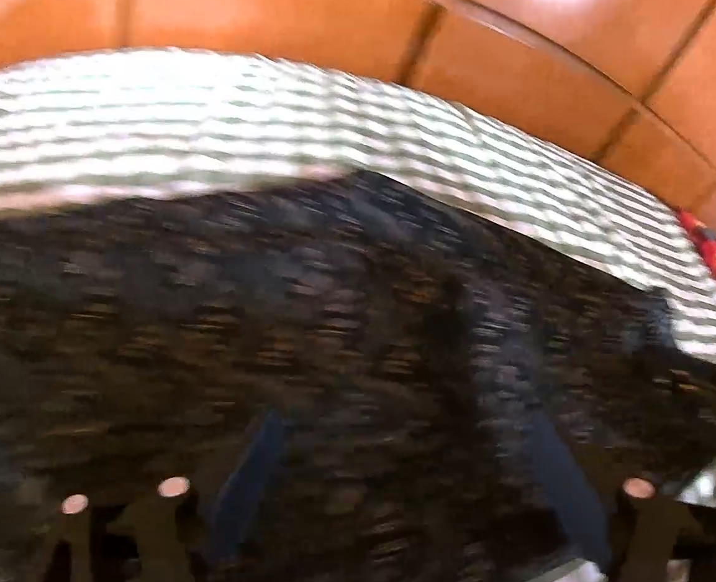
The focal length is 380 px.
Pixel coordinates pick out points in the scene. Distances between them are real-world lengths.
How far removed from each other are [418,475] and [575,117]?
61.5cm

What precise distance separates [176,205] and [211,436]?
0.472 ft

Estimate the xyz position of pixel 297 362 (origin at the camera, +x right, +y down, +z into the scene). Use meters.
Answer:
(-0.029, 0.033, 0.177)

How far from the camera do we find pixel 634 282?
333mm

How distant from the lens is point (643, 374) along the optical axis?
0.731 ft

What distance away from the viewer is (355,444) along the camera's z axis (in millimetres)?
155

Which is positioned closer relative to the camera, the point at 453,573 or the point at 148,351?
the point at 453,573

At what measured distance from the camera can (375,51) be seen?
0.435 metres

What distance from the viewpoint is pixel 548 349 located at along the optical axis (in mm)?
221

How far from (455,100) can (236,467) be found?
1.805ft

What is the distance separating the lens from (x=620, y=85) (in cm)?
44.9

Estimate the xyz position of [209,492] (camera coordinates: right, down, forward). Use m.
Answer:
(-0.034, 0.044, 0.072)

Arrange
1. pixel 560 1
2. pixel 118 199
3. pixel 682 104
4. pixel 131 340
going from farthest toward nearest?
pixel 682 104
pixel 560 1
pixel 118 199
pixel 131 340

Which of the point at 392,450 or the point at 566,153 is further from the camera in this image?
the point at 566,153

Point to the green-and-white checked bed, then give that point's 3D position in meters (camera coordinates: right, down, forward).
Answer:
(218, 133), at (-0.116, -0.128, 0.278)

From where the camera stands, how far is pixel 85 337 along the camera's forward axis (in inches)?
5.72

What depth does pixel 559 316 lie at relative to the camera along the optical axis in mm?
239

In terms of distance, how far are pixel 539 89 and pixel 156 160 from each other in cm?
52.3
